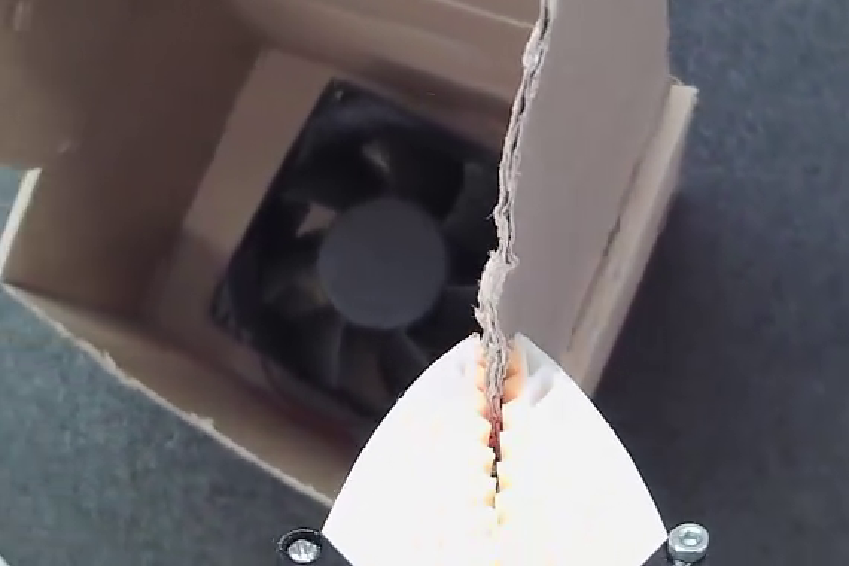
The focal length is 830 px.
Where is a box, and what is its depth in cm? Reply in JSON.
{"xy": [90, 75], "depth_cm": 22.7}
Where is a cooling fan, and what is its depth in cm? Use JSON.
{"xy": [380, 270], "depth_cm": 25.1}
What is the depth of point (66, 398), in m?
0.30
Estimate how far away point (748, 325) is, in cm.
26.0
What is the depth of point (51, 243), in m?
0.23
